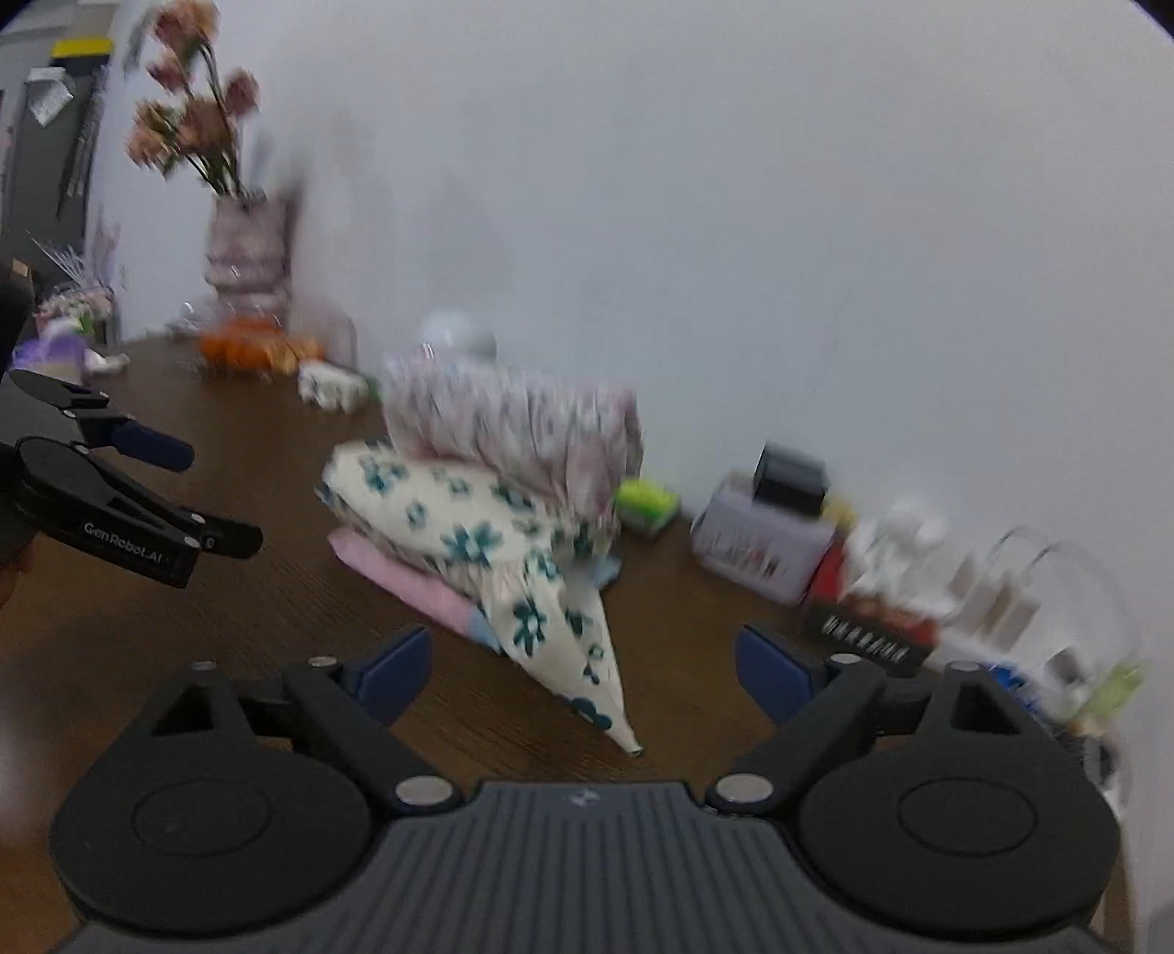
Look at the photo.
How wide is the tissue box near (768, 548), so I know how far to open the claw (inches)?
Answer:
2.6 inches.
